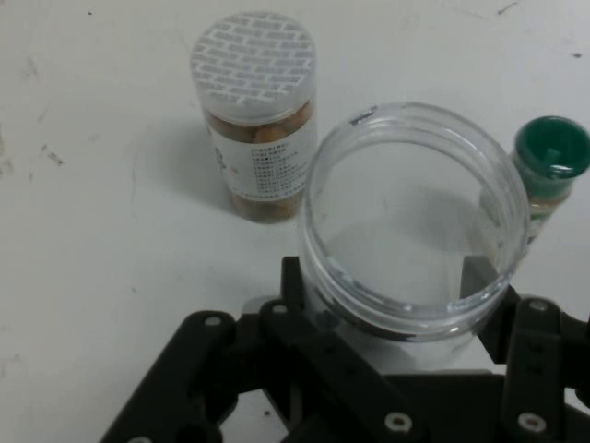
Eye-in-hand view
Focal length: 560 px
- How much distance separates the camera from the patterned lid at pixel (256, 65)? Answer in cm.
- 27.9 centimetres
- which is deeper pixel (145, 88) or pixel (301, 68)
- pixel (145, 88)
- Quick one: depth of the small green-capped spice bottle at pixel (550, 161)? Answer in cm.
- 26.6 centimetres
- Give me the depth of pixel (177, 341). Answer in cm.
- 13.2 centimetres
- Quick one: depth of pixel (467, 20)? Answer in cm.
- 45.0 centimetres
